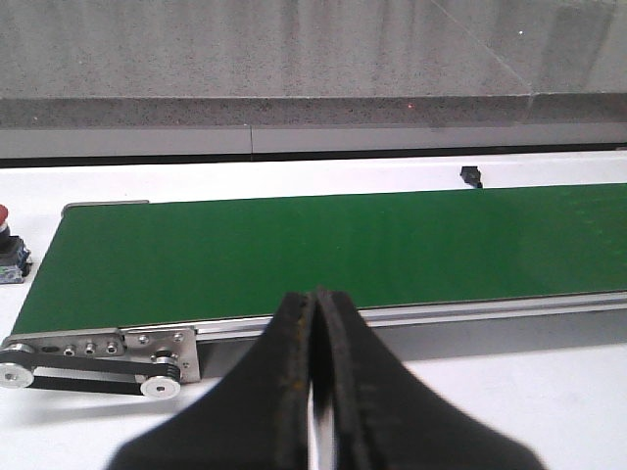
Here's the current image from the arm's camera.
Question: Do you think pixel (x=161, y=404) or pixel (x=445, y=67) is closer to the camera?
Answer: Looking at pixel (x=161, y=404) and pixel (x=445, y=67), the camera sits closer to pixel (x=161, y=404).

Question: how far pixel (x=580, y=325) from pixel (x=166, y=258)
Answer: Between pixel (x=580, y=325) and pixel (x=166, y=258), the distance is 380 mm.

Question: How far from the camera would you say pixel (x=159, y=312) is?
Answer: The camera depth at pixel (x=159, y=312) is 364 mm.

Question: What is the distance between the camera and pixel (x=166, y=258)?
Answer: The z-distance from the camera to pixel (x=166, y=258) is 411 mm.

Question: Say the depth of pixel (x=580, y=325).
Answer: Relative to the camera, pixel (x=580, y=325) sits at a depth of 448 mm.

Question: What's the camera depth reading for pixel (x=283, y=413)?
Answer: The camera's distance to pixel (x=283, y=413) comes out to 65 mm.

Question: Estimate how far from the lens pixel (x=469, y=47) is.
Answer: Pixel (x=469, y=47) sits 769 mm from the camera.

